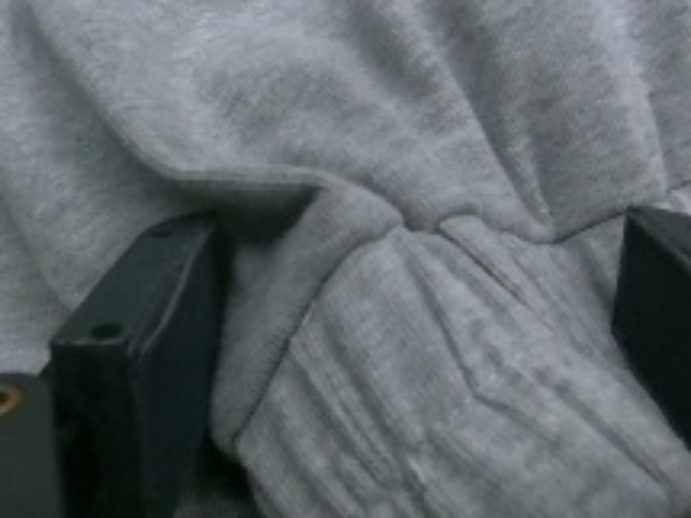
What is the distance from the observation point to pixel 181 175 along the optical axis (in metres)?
0.092

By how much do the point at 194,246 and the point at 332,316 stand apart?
0.019 m

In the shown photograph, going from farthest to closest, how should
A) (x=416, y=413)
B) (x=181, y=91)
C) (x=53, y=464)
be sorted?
(x=181, y=91) > (x=416, y=413) > (x=53, y=464)

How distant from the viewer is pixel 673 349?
0.081 m

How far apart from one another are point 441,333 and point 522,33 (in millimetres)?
52

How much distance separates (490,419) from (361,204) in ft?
0.101

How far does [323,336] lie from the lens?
0.086 meters

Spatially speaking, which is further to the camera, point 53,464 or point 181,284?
point 181,284

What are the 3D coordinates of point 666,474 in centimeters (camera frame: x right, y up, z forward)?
(3.3, -2.2, 7.2)

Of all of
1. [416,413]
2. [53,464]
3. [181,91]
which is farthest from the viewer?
[181,91]

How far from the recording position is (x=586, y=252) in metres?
0.097

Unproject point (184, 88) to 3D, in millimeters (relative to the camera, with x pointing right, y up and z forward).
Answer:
(-23, 25, 100)

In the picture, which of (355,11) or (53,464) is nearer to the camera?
(53,464)

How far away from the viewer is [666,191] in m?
0.098

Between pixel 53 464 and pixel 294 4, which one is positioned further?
pixel 294 4

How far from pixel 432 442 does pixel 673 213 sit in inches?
1.75

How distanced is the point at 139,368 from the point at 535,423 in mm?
41

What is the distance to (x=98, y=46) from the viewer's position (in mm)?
100

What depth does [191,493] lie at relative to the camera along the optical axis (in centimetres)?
9.1

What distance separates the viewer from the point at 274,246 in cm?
9.5

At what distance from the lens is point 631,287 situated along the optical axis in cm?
8.9

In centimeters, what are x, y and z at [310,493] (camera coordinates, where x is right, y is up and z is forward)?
(-0.4, -2.6, 8.1)
